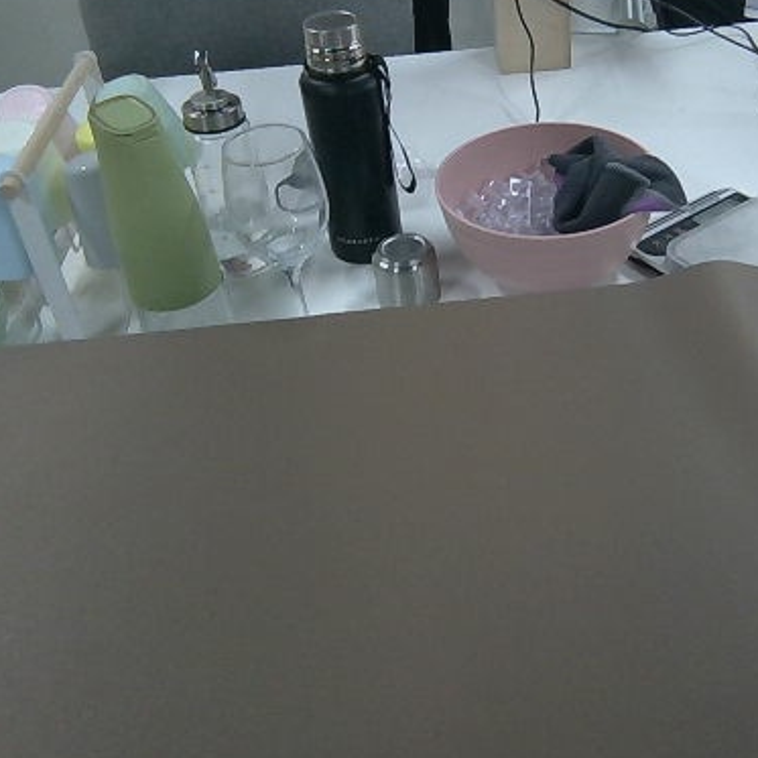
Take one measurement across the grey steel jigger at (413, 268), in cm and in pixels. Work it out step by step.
Actual span: about 5.4 cm
Edge pixels: (374, 274), (436, 265)
Apparent span = sqrt((436 - 374)^2 + (274 - 265)^2) = 63 px
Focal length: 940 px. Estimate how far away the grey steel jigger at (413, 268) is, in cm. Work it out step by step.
Distance from the camera = focal length * actual span / apparent span = 940 * 5.4 / 63 = 80.6 cm
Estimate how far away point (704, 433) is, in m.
0.566
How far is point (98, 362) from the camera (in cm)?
64.3
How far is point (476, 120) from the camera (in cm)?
112.1
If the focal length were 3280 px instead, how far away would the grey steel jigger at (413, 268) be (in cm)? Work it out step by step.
Distance from the camera = focal length * actual span / apparent span = 3280 * 5.4 / 63 = 281.1 cm
